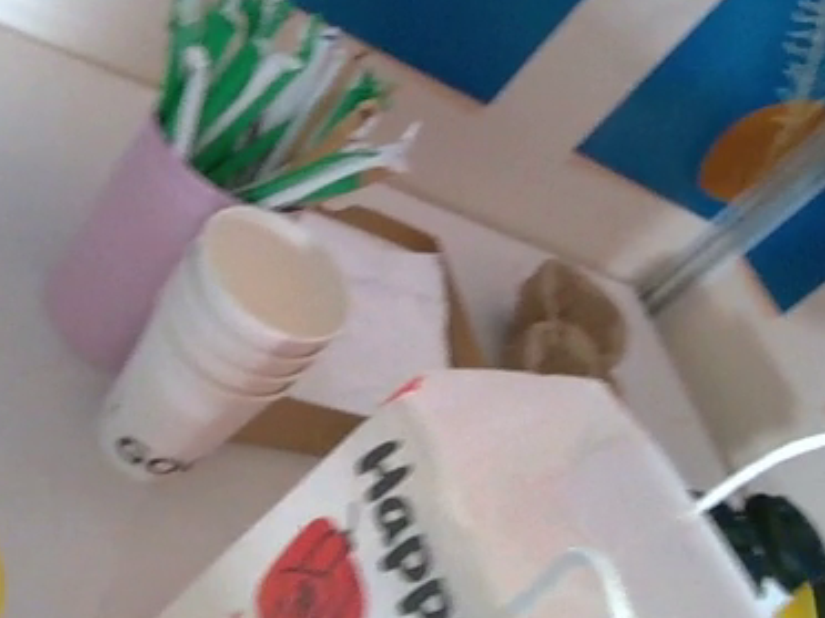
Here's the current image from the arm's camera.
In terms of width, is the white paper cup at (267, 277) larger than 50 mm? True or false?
True
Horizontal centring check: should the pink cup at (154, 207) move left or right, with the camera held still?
Right
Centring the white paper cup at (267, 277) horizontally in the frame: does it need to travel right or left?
Right
